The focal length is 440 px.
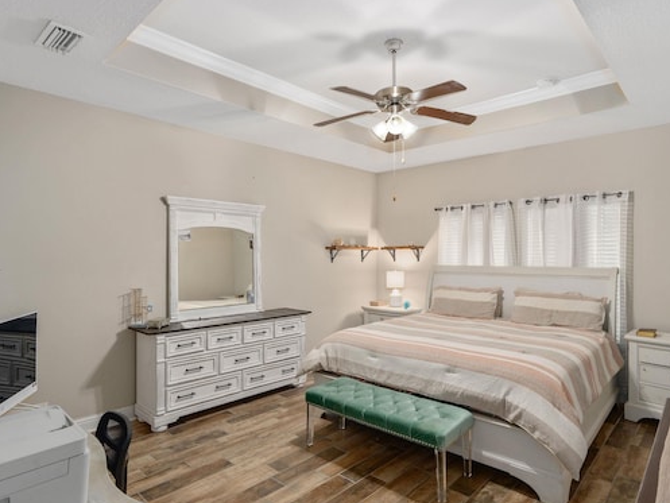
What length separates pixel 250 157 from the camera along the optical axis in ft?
14.4

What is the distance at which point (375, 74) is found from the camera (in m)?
3.38

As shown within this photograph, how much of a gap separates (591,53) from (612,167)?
1.36 meters

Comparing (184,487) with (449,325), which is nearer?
(184,487)

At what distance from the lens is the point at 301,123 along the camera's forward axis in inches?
152

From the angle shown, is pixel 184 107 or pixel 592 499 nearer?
pixel 592 499

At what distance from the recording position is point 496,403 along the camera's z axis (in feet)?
8.37

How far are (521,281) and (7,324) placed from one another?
4123mm

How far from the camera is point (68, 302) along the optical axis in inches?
128

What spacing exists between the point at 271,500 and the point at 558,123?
3.60m

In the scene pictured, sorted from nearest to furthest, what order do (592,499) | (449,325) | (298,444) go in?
(592,499) → (298,444) → (449,325)

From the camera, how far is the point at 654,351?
133 inches

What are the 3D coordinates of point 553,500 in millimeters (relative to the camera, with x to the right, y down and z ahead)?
(1178, 1343, 2368)

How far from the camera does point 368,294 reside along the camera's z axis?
5774 mm

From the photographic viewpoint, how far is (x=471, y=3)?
8.05 feet

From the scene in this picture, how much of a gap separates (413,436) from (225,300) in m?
2.34

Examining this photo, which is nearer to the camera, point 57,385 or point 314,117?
point 57,385

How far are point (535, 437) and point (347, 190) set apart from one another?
3.63 metres

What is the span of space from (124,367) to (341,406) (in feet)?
6.11

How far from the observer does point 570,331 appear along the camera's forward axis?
3.66 metres

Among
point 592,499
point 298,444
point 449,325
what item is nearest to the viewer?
point 592,499

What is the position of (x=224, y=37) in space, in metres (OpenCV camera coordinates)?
(-0.72, -1.39, 2.87)

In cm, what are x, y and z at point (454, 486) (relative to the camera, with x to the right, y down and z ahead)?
(70, 137, 257)
